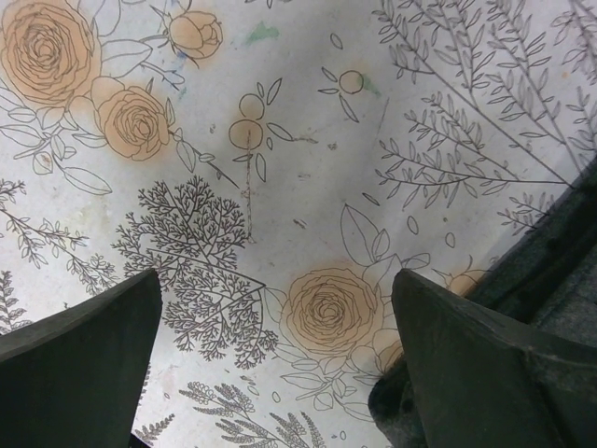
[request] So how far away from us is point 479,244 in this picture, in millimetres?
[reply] The camera is 156 mm from point 479,244.
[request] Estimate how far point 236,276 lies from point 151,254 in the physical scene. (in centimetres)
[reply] 3.6 cm or so.
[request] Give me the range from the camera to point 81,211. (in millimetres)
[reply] The depth is 158 mm.
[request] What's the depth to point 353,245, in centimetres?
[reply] Depth: 15.7 cm.
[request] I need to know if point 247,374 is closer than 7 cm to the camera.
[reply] no
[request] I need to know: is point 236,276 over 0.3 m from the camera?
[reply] no
